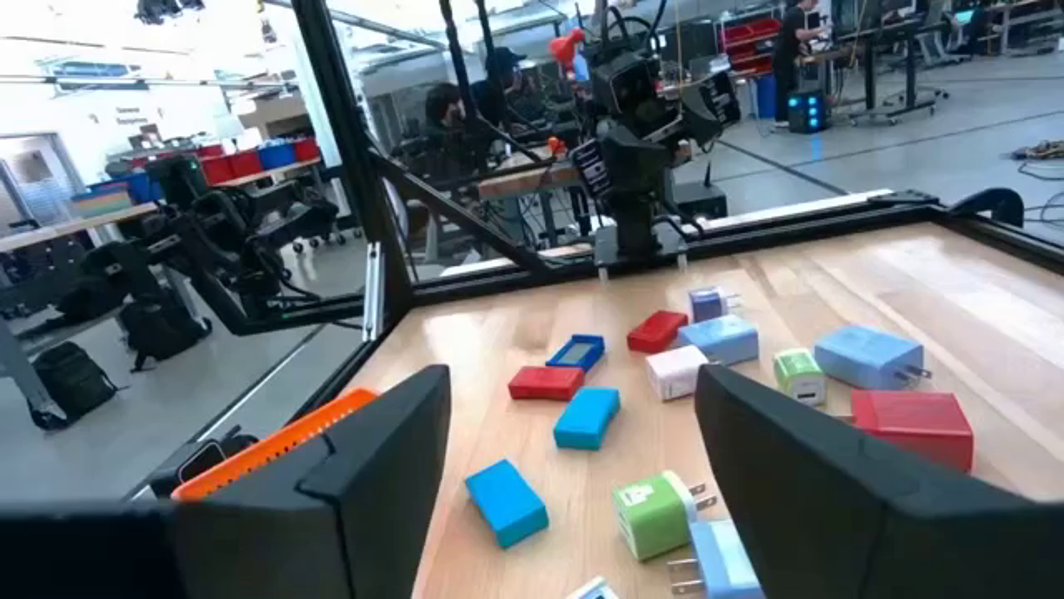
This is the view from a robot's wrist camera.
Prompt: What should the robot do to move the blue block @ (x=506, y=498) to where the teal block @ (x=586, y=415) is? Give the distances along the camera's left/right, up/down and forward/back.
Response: Right: 0.059 m, up: 0.039 m and forward: 0.069 m

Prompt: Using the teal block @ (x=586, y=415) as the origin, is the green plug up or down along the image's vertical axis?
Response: Down

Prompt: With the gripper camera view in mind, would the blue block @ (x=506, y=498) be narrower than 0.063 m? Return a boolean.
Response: True

